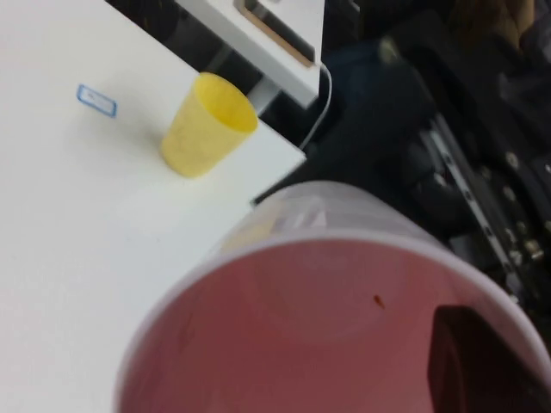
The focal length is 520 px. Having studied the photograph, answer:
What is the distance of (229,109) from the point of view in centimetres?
55.9

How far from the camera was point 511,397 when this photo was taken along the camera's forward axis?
0.251ft

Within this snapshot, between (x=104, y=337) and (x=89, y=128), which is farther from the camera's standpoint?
(x=89, y=128)

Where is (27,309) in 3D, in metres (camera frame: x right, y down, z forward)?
(-0.162, 0.064, 0.342)

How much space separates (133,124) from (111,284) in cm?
22.2

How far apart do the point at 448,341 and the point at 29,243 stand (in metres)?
0.35

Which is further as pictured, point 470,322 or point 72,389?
point 72,389

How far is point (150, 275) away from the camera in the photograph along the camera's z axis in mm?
434

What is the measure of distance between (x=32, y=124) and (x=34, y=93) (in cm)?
4.5

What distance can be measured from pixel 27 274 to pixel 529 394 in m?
0.35

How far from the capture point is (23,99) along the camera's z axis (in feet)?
1.55

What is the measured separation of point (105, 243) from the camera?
1.395 ft

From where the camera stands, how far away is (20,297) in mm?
345

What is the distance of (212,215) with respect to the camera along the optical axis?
550 millimetres

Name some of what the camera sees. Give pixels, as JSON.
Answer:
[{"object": "small blue-bordered label", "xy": [95, 101]}]

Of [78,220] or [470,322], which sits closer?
[470,322]

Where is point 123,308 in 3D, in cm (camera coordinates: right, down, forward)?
(-11.5, 7.3, 39.4)

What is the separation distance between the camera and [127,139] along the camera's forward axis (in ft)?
1.76
